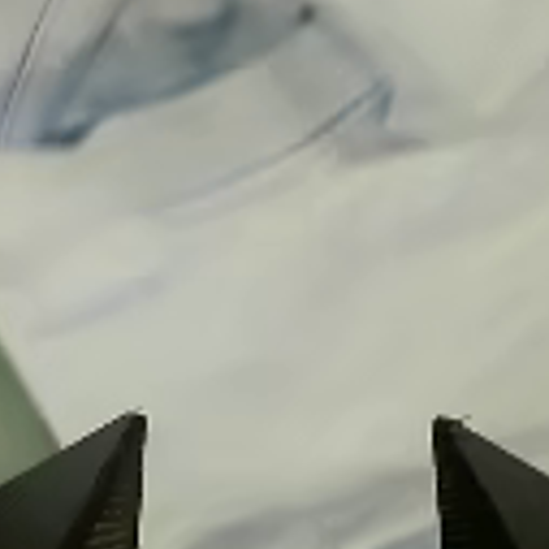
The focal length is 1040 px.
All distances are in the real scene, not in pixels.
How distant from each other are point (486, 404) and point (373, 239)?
87mm

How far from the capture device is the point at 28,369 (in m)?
0.229

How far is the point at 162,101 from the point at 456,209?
82 millimetres

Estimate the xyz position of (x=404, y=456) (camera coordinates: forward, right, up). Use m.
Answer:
(0.306, 0.038, -0.054)

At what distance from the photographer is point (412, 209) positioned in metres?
0.238

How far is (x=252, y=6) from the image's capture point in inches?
7.44

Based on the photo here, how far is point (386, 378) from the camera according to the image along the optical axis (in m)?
0.277

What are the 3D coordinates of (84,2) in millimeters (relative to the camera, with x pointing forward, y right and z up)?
(178, -32, 46)

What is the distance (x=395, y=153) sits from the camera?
225 millimetres

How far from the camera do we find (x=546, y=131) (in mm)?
237

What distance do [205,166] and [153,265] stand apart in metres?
0.026

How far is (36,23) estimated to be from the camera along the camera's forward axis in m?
0.177

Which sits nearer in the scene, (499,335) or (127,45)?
(127,45)

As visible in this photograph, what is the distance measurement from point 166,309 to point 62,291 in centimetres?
2.5

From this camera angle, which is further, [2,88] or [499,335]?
[499,335]

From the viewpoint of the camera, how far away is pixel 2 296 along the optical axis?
21.3cm

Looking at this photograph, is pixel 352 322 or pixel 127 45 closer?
pixel 127 45

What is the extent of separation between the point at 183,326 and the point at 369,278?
0.151ft

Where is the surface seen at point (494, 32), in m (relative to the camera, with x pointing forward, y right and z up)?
(0.212, 0.045, 0.050)

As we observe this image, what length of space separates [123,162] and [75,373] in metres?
0.058

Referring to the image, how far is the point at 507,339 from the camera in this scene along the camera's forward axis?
28.5cm
